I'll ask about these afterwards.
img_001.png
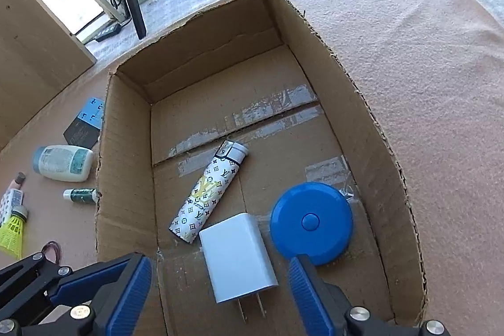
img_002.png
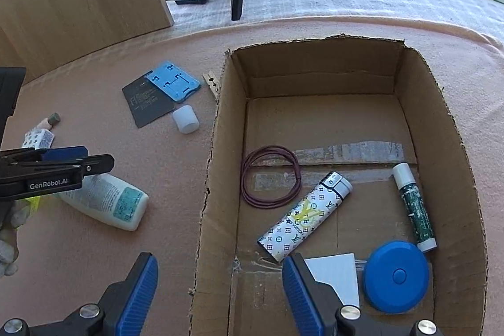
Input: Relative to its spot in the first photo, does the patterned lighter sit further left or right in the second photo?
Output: right
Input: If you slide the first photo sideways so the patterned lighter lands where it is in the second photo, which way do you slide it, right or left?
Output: right
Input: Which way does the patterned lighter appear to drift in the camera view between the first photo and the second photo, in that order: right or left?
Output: right
